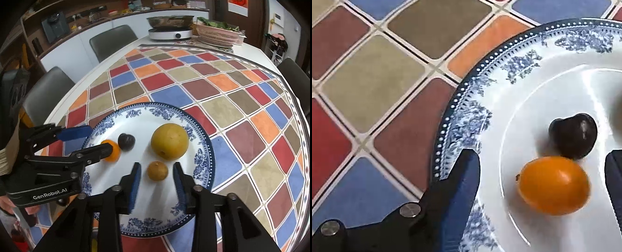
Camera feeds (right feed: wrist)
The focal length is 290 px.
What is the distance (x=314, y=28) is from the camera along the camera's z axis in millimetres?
246

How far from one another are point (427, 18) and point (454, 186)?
0.171 meters

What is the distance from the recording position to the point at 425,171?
176mm

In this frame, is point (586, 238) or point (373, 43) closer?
point (586, 238)

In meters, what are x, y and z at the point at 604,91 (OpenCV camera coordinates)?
(0.092, -0.022, 0.176)

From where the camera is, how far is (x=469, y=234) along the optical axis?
14.7 cm

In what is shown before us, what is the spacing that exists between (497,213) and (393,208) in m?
0.064

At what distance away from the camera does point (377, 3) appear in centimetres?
24.8

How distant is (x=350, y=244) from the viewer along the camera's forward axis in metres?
0.081

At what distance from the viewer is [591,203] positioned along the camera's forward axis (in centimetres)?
15.0

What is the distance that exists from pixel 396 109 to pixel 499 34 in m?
0.096

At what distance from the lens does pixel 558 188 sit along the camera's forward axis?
133mm

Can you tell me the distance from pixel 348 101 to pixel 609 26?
20.5cm

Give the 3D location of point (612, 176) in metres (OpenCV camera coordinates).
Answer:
(0.058, 0.023, 0.106)

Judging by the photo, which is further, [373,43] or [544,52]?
[373,43]

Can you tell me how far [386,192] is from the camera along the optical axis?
0.174 meters

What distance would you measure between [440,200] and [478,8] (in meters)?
0.181

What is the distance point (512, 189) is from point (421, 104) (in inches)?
3.28

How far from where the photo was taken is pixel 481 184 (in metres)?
0.159

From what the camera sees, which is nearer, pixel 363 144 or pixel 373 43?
pixel 363 144

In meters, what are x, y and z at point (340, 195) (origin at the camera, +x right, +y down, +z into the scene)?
(-0.087, 0.048, 0.177)

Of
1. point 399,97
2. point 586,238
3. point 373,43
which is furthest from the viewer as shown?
point 373,43

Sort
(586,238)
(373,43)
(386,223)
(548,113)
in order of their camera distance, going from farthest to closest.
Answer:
(373,43) → (548,113) → (586,238) → (386,223)
